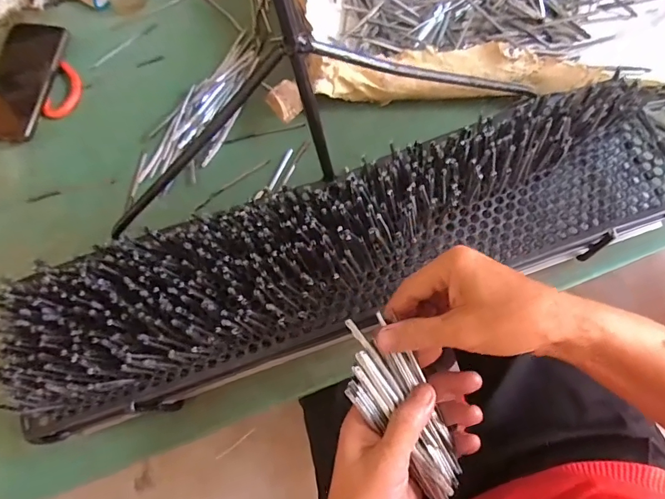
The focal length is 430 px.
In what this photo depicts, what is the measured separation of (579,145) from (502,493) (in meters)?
0.33

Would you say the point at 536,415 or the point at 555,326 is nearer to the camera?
the point at 555,326

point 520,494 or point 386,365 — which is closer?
point 386,365

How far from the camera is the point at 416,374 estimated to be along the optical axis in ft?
0.96

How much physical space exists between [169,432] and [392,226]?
0.31 m

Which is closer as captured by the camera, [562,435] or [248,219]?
[248,219]

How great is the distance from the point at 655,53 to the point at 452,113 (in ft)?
0.84

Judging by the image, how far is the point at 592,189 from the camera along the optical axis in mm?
371

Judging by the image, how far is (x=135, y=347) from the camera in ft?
1.14

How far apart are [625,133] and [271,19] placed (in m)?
0.46

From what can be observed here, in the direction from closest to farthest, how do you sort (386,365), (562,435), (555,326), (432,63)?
1. (555,326)
2. (386,365)
3. (562,435)
4. (432,63)

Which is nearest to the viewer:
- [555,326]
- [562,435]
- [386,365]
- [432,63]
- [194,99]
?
[555,326]

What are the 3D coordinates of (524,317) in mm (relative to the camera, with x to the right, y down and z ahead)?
(113, 40, 240)

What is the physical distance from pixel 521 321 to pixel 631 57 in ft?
1.48

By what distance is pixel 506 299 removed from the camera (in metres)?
0.25

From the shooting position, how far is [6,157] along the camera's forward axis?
1.881ft

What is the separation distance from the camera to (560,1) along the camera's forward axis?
522 mm

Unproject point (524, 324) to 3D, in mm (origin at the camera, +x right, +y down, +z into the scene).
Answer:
(113, 44, 239)

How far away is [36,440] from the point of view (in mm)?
382

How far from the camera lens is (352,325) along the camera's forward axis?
306 mm

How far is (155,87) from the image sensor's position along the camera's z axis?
2.022 ft

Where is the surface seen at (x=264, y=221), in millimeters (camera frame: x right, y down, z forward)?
(-53, -22, 359)

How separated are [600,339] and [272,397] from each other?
330mm
